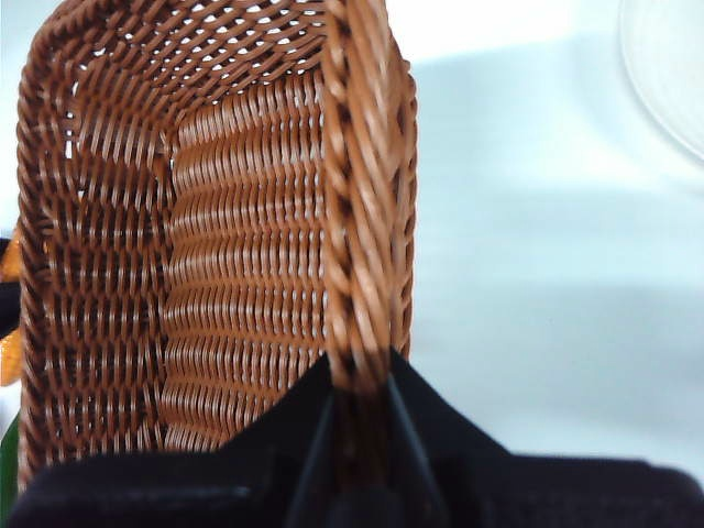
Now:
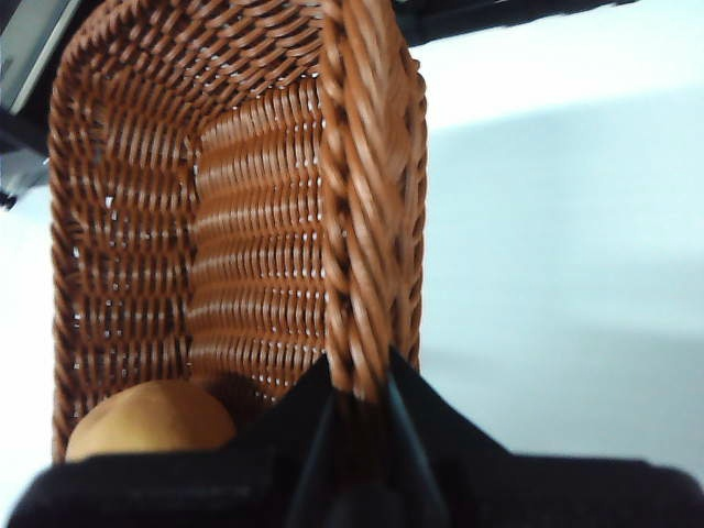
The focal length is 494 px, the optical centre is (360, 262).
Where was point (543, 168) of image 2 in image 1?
hidden
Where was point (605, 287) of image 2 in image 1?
[430, 199]
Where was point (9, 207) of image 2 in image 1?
out of view
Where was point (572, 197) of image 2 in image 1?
hidden
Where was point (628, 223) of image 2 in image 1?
[450, 137]
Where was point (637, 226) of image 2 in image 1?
[458, 139]
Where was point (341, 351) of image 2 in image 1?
moved
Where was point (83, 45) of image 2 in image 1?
moved
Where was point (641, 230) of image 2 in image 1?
[461, 143]
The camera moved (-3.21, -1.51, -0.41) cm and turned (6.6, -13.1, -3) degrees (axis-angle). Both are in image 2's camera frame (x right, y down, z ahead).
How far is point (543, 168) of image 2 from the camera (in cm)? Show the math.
In image 1: hidden, so can't triangulate
Depth by eye ≈ 34.7 cm
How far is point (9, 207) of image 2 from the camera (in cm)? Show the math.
In image 1: out of view, so can't triangulate
Depth by eye ≈ 85.4 cm
